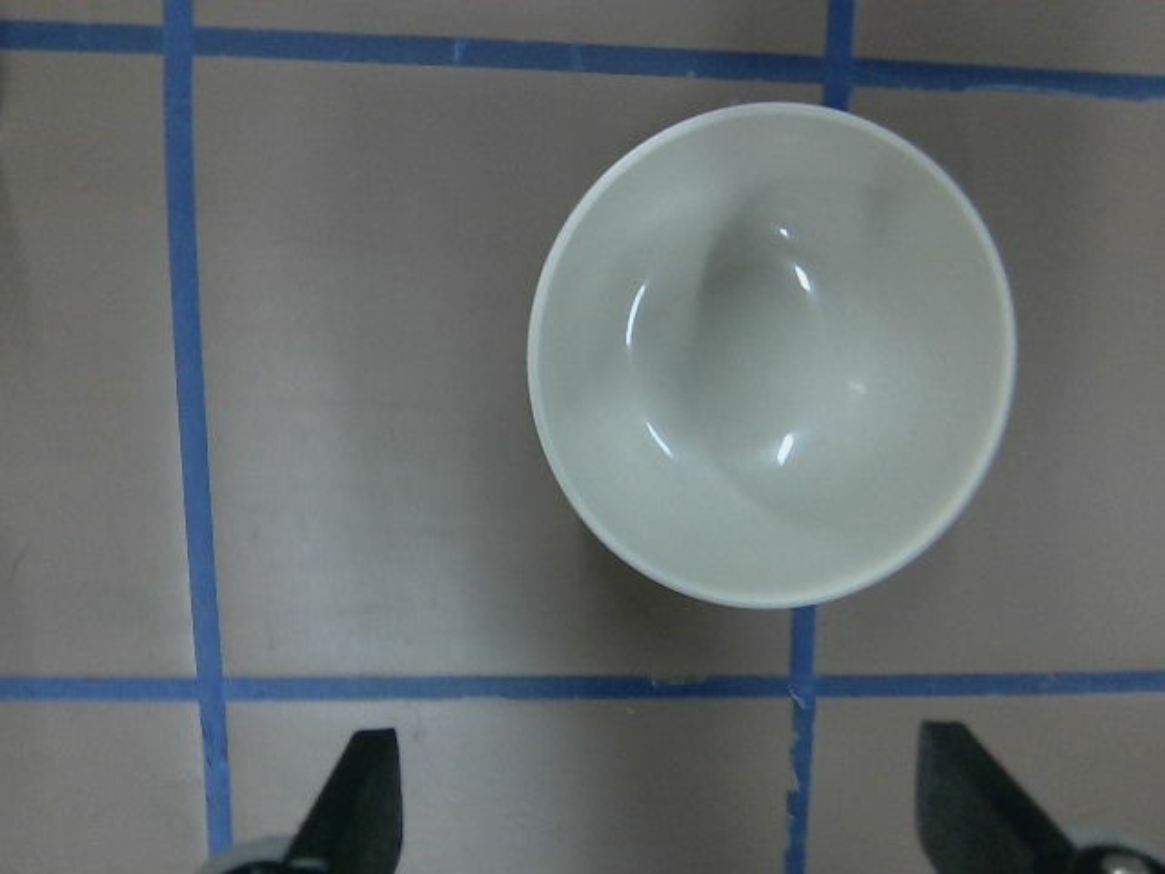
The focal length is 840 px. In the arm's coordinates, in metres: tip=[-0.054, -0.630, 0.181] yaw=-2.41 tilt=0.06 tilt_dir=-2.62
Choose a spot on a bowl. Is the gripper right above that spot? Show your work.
Bowl: at (770, 354)
Where the gripper would land: (595, 529)
Offset right in the picture ≈ 0.069 m
Offset up in the picture ≈ 0.068 m
Picture right, in the arm's axes = (cos(yaw), sin(yaw)) = (cos(-2.41), sin(-2.41)) = (-0.744, -0.668)
Picture up, in the arm's axes = (-sin(yaw), cos(yaw)) = (0.668, -0.744)
Move = offset right · picture right + offset up · picture up = 0.069 · (-0.744, -0.668) + 0.068 · (0.668, -0.744) = (-0.006, -0.097) m
New position = tip + move = (-0.054, -0.630) + (-0.006, -0.097) = (-0.060, -0.727) m
Length of the move = √((-0.006)² + (-0.097)²) = 0.097 m
Lined up (within 0.02 m)? 0.097 ≥ 0.02, so no
